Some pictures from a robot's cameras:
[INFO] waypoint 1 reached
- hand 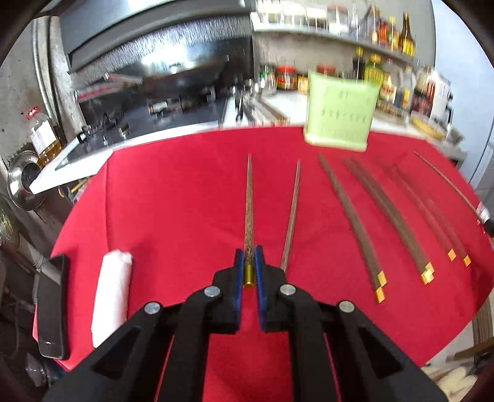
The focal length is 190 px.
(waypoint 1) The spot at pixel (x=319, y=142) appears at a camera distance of 35.3 cm.
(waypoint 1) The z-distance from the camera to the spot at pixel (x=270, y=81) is 61.2 cm.
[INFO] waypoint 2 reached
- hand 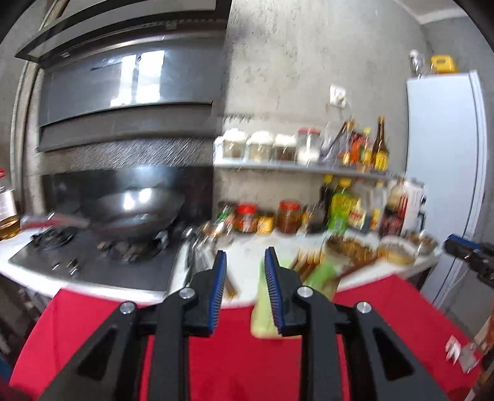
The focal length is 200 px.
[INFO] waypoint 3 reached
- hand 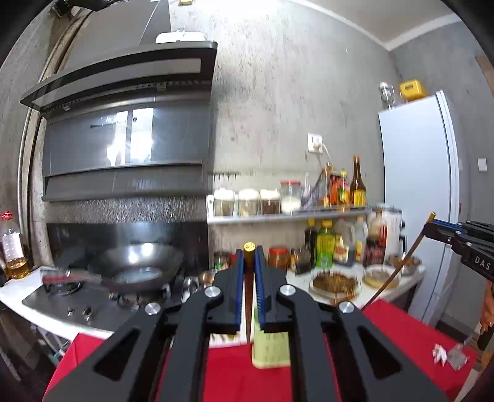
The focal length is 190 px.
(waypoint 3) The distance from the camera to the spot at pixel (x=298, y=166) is 86.2 cm.
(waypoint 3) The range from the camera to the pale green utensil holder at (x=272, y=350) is 31.3 cm.
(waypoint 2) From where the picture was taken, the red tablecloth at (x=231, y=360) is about 24.9 cm away.
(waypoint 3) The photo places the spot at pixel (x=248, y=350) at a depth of 37.6 cm.
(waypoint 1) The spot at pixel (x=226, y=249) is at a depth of 20.6 cm.
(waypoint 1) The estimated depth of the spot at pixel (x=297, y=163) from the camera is 30.6 cm.
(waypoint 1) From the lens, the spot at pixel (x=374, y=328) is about 4.9 cm away.
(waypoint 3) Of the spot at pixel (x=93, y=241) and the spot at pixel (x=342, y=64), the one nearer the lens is the spot at pixel (x=93, y=241).
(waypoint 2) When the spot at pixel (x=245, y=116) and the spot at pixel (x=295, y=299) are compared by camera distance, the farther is the spot at pixel (x=245, y=116).
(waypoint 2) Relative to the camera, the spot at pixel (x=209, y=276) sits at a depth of 9.2 cm.
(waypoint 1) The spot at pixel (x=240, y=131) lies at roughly 39.9 cm from the camera.
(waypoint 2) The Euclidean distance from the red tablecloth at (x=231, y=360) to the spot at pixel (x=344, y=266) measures 44.8 cm.
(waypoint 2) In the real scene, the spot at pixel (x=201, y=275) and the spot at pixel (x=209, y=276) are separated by 0.4 cm, point to point.
